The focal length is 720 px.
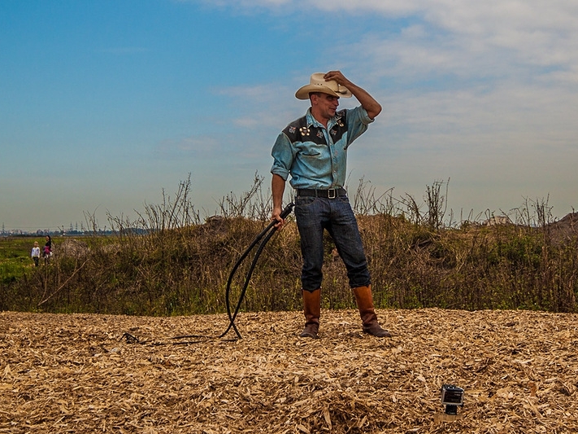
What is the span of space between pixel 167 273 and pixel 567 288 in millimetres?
6487

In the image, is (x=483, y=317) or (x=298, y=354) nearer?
(x=298, y=354)

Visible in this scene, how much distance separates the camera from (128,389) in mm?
4618

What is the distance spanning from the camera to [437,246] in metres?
12.1

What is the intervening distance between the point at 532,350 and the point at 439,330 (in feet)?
3.33

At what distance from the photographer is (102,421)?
4.10 metres

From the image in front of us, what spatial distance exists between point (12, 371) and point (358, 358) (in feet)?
8.46

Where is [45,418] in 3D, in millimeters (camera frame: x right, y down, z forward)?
(-1414, 1169, 4194)

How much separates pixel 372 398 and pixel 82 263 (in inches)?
348

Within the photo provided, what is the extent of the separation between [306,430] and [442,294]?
5222mm

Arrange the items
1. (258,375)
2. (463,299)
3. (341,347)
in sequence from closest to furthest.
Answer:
(258,375)
(341,347)
(463,299)

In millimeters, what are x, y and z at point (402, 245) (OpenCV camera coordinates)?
(1730, 433, 10912)

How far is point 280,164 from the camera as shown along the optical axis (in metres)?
5.61

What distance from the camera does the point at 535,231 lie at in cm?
1102

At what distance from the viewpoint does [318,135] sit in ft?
18.4

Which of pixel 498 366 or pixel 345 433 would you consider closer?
pixel 345 433

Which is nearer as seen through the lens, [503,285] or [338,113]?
[338,113]

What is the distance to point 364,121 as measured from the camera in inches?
225

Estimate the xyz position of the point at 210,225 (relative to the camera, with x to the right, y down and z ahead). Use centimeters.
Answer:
(-141, 16, 1300)

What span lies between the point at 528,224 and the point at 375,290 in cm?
335

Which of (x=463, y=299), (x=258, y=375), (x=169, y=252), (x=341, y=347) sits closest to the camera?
(x=258, y=375)

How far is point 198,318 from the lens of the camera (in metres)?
7.79

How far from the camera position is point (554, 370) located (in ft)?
15.3
